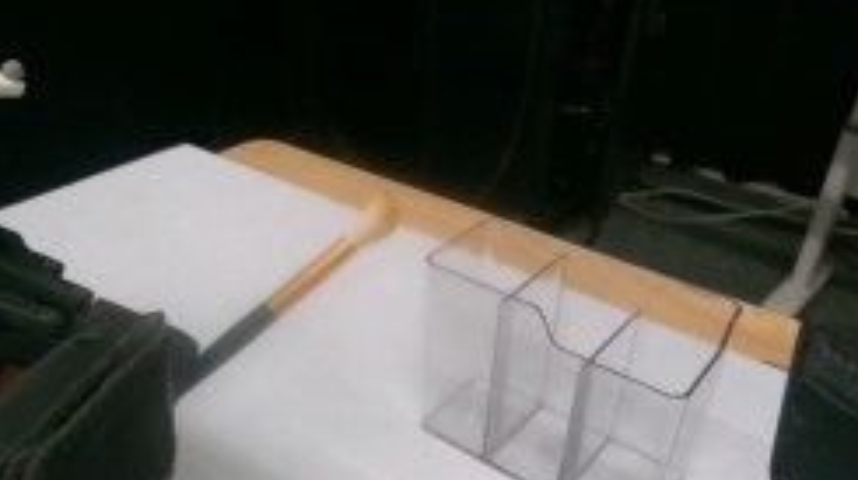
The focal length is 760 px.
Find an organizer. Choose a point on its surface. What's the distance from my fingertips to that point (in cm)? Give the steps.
Where the fingertips would meet: pixel (458, 366), depth ≈ 11.2 cm
Organizer: pixel (572, 376), depth ≈ 32.0 cm
Forward = object depth − fingertip depth = 32.0 − 11.2 = 20.8 cm
Right of the fingertips ≈ 6.4 cm
Down from the fingertips ≈ 1.7 cm
Distance = √(forward² + right² + down²) = √(20.8² + 6.4² + 1.7²) = 21.8 cm
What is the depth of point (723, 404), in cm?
42.3
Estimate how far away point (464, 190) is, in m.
1.81
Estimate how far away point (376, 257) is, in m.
0.55
